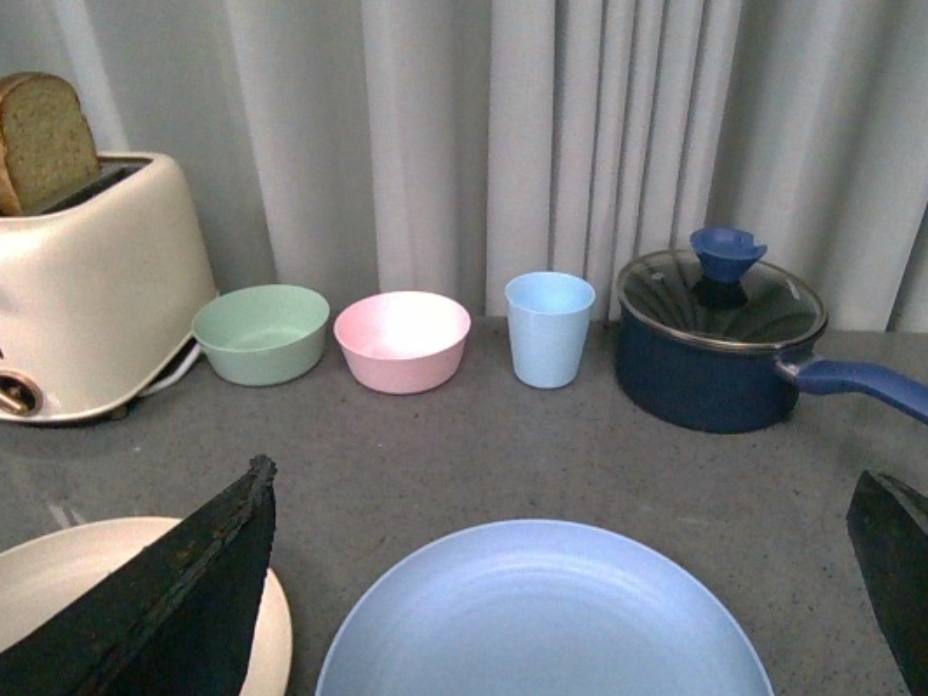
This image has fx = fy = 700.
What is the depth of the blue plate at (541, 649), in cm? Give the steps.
True size ≈ 21.2 cm
Edge pixels: (337, 632), (743, 632)
Apparent size = 743 - 337 = 406 px
Distance from the camera = focal length * true size / apparent size = 700 * 21.2 / 406 = 36.6 cm
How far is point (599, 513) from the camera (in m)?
0.476
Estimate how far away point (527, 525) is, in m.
0.427
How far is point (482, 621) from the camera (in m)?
0.393
